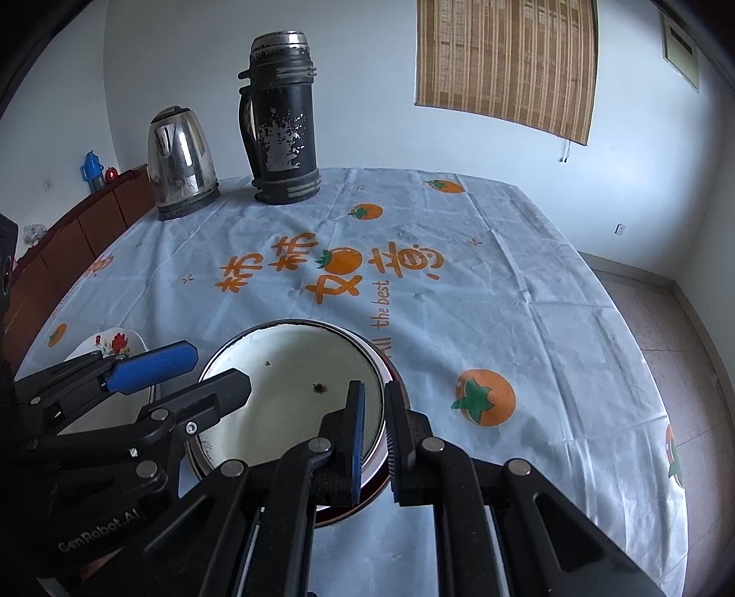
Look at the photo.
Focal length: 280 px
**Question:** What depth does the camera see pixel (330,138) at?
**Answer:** It's about 1471 mm away.

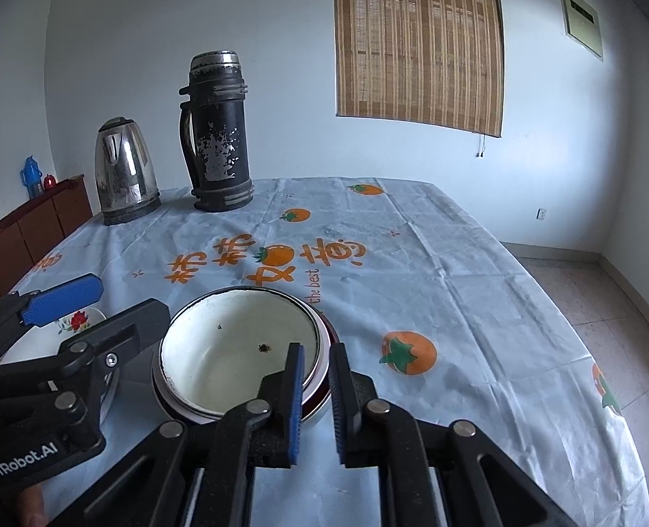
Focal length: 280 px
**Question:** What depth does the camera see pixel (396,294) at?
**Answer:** It's about 318 mm away.

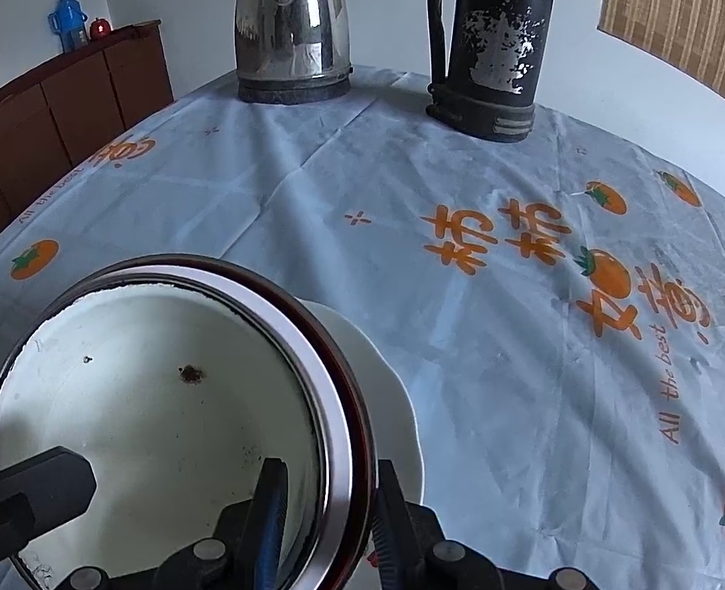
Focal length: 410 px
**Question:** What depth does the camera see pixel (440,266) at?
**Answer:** It's about 285 mm away.

